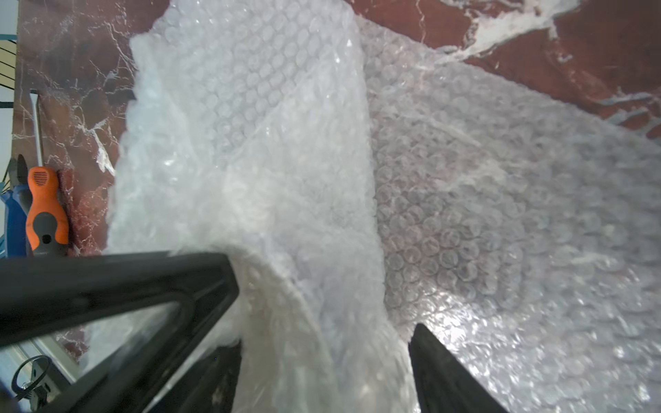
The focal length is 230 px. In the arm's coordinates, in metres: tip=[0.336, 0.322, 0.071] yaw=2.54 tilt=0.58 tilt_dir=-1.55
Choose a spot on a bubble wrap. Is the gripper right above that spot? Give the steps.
Bubble wrap: pixel (515, 192)
Where the gripper would land: (357, 288)
Error right in the picture ≈ 0.080 m
Error up in the picture ≈ 0.056 m
Picture right, in the arm's axes = (cos(yaw), sin(yaw)) = (cos(2.54), sin(2.54)) = (-0.824, 0.566)
Picture up, in the arm's axes = (-sin(yaw), cos(yaw)) = (-0.566, -0.824)
Move = error right × picture right + error up × picture up = 0.080 × (-0.824, 0.566) + 0.056 × (-0.566, -0.824) = (-0.098, -0.001) m
Goal = tip + move = (0.336, 0.322) + (-0.098, -0.001) = (0.238, 0.321) m
Distance to move = √((-0.098)² + (-0.001)²) = 0.098 m
Lined up (within 0.02 m)? 0.098 ≥ 0.02, so no
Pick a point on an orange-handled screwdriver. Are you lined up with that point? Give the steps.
Orange-handled screwdriver: pixel (53, 243)
Where the gripper would land: (357, 288)
Error right in the picture ≈ -0.347 m
Error up in the picture ≈ 0.006 m
Picture right, in the arm's axes = (cos(yaw), sin(yaw)) = (cos(2.54), sin(2.54)) = (-0.824, 0.566)
Picture up, in the arm's axes = (-sin(yaw), cos(yaw)) = (-0.566, -0.824)
Move = error right × picture right + error up × picture up = -0.347 × (-0.824, 0.566) + 0.006 × (-0.566, -0.824) = (0.283, -0.201) m
Goal = tip + move = (0.336, 0.322) + (0.283, -0.201) = (0.619, 0.121) m
Distance to move = √(0.283² + (-0.201)²) = 0.347 m
Lined up (within 0.02 m)? 0.347 ≥ 0.02, so no
